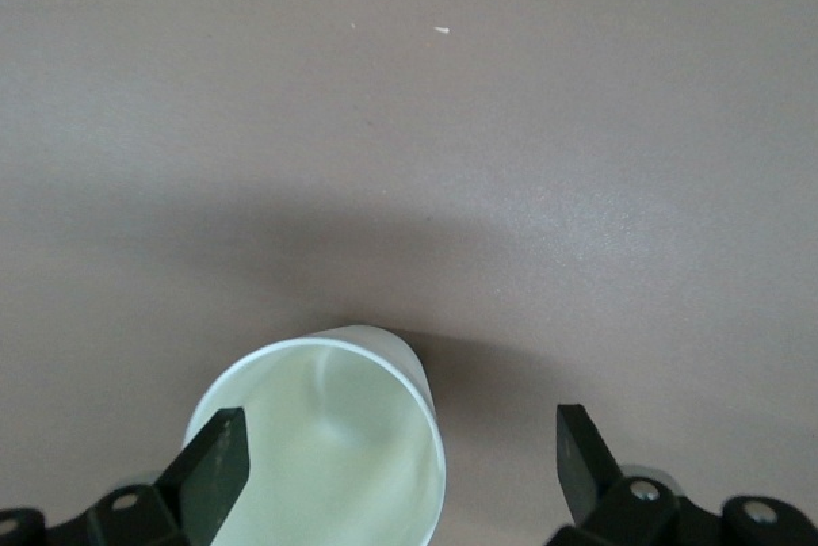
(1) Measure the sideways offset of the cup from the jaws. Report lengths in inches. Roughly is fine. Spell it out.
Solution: left one inch
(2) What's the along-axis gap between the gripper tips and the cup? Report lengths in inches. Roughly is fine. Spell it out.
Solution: two inches
